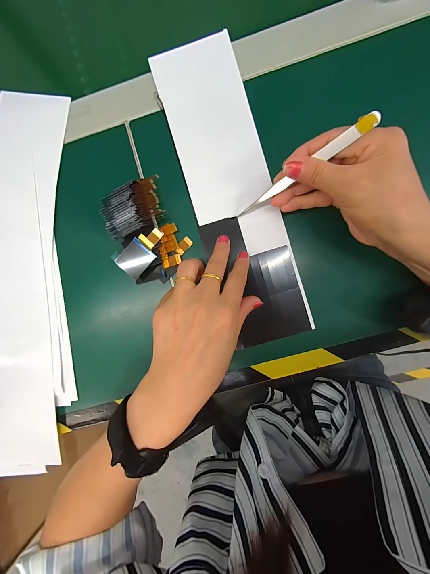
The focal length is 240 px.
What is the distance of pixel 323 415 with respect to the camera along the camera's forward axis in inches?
12.23

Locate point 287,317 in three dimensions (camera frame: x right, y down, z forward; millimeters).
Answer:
(75, 31, 247)

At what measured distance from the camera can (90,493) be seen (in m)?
0.201

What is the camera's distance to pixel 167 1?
0.386 metres

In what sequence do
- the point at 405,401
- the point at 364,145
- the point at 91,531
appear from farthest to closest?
the point at 405,401, the point at 91,531, the point at 364,145

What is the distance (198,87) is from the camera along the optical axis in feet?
0.807

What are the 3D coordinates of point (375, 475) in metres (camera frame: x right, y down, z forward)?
(0.140, 0.164, 0.209)

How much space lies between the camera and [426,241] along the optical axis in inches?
6.76

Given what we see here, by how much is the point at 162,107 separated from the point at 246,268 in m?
0.190

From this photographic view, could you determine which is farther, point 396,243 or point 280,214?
point 280,214

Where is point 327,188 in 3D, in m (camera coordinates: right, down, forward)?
(0.087, -0.076, 0.186)

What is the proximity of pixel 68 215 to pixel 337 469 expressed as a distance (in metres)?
0.415

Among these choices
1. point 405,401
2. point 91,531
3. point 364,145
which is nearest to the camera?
point 364,145

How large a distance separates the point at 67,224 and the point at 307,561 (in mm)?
364

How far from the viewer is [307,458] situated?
0.284 m

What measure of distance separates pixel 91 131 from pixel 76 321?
20.7 cm

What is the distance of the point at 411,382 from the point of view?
988 mm

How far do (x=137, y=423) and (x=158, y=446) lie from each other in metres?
0.024

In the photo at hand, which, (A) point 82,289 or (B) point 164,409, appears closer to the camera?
(B) point 164,409

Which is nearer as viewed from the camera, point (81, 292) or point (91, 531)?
point (91, 531)

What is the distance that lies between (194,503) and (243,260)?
24.0 centimetres

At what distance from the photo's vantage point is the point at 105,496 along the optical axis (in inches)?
7.96

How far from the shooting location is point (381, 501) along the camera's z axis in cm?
18.4
